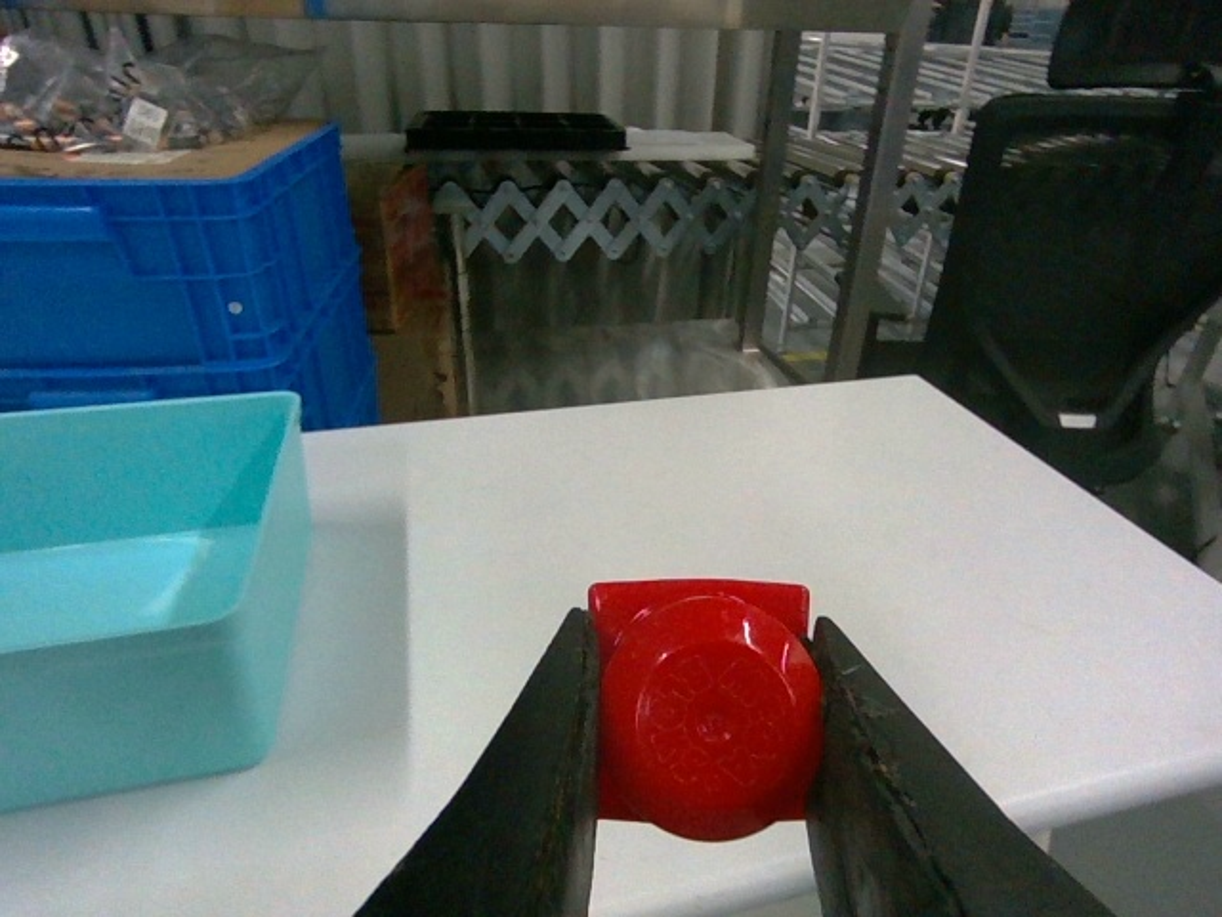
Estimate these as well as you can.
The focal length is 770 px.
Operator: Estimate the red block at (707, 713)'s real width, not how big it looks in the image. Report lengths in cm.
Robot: roughly 2.5cm
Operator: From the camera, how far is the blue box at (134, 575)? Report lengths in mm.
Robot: It's about 505mm away.
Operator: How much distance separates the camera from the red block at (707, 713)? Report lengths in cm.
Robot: It's 8.4cm away.
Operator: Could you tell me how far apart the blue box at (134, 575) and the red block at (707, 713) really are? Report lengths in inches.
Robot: That's roughly 21.1in.
